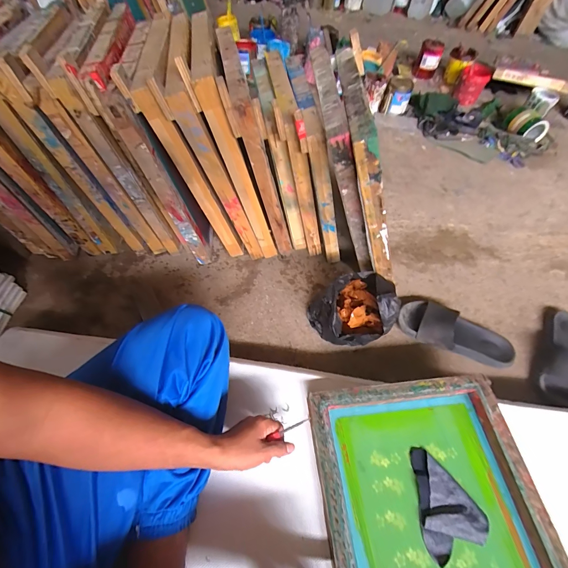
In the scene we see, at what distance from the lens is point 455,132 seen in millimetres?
1249

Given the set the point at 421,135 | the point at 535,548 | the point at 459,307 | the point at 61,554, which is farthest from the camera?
the point at 421,135

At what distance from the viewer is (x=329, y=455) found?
551 millimetres

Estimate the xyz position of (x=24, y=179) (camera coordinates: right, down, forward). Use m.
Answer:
(-0.540, -0.217, 0.654)

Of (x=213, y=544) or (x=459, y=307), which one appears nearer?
(x=213, y=544)

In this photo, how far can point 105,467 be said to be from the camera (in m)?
0.395

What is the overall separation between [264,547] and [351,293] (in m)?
0.520

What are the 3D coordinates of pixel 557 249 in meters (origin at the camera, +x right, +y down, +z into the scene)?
(0.825, -0.103, 0.946)

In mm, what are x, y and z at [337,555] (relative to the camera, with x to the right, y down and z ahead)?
(82, 413, 477)

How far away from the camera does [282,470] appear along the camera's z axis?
1.828 feet

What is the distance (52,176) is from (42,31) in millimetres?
268

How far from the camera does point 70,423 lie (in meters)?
0.358

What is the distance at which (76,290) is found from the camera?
808mm

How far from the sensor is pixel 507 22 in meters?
1.773

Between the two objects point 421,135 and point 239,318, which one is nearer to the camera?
point 239,318

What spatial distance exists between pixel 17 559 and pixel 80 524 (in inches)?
2.76

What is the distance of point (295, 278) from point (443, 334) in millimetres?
394

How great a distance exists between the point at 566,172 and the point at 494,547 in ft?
4.281

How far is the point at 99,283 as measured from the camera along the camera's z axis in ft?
2.700

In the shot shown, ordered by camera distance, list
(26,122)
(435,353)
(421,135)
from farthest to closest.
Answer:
(421,135)
(435,353)
(26,122)

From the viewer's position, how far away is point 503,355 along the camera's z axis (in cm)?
74.5

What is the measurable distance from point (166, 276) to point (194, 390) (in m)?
0.433

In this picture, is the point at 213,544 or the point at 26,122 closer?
the point at 213,544
